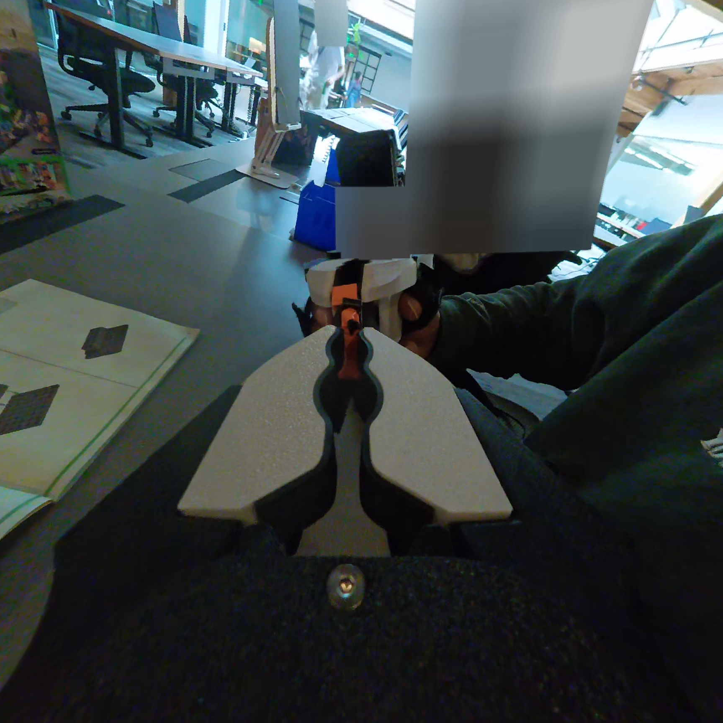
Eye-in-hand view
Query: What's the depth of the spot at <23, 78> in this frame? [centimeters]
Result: Around 37.5 centimeters
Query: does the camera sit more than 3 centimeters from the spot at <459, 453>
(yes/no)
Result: Yes
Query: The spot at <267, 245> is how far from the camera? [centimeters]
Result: Around 59.6 centimeters
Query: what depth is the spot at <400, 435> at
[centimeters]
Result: Around 8.0 centimeters
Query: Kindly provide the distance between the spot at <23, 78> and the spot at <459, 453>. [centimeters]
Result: Around 62.3 centimeters
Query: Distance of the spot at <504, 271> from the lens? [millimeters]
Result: Around 1059 millimeters
